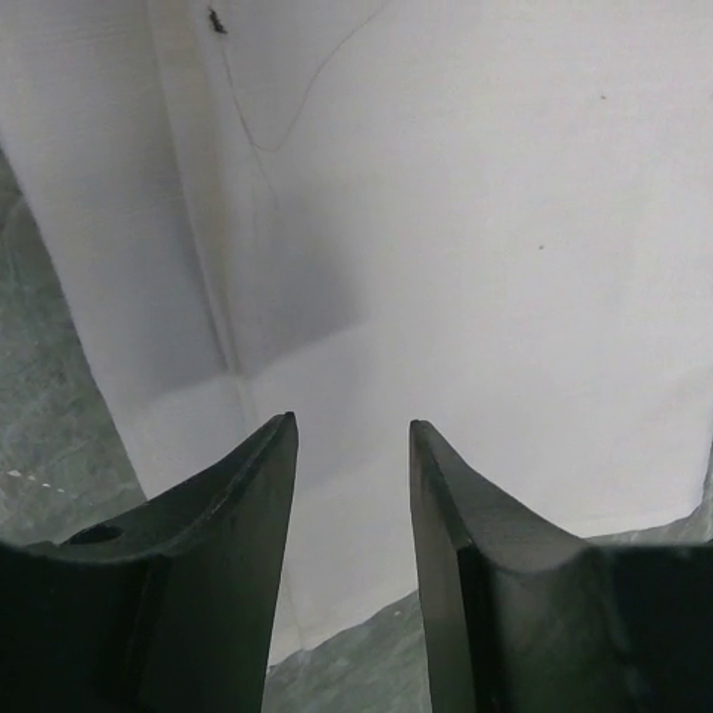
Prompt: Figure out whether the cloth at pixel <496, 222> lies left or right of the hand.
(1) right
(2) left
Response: 1

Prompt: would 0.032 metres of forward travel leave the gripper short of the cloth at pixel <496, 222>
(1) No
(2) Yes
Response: 2

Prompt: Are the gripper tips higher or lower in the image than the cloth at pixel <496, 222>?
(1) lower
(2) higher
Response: 1

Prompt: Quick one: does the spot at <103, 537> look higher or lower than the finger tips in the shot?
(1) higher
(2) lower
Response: 2

